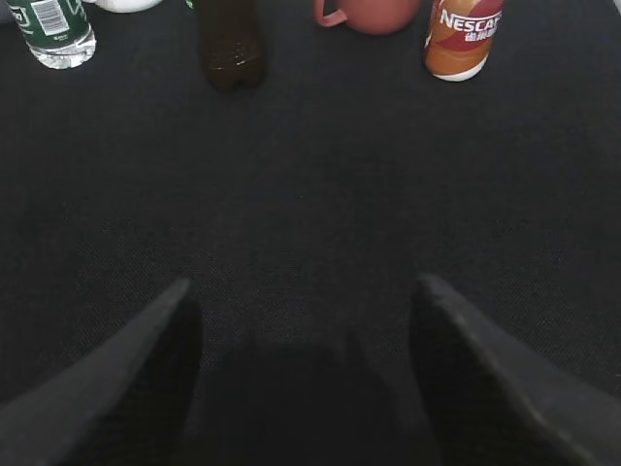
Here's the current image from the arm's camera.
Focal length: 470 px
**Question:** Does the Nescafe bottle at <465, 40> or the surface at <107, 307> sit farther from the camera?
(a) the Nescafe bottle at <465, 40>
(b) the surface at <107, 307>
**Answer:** a

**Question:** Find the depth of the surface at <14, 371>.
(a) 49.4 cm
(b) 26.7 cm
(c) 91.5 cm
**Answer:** b

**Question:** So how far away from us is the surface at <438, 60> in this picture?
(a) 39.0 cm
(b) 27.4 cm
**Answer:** a

